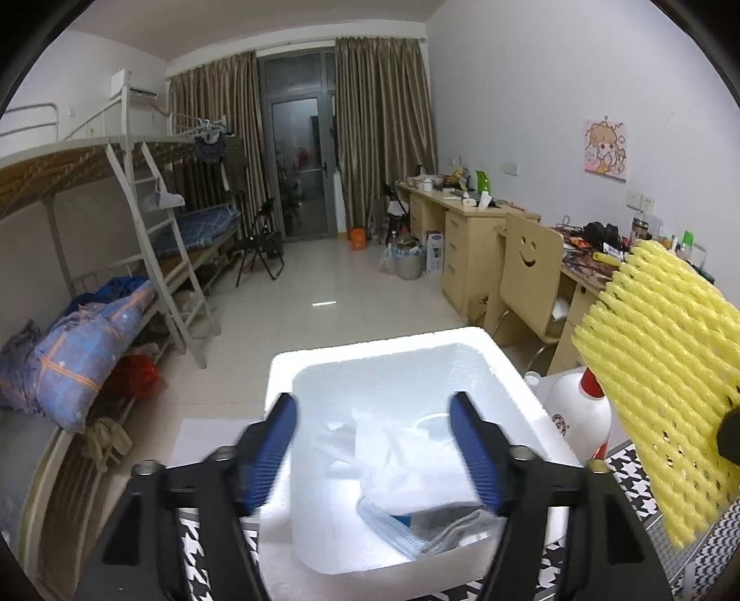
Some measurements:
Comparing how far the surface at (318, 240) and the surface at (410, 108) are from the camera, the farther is the surface at (318, 240).
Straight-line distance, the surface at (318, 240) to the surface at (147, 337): 2.48 metres.
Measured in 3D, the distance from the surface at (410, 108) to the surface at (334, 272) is 2.29 metres.
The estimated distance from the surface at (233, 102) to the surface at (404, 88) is 2.08 metres.
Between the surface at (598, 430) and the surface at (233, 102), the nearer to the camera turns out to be the surface at (598, 430).
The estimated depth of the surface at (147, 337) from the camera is 1.67 metres.
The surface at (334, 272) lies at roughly 2.65 metres from the camera.
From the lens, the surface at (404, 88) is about 2.59 metres away.
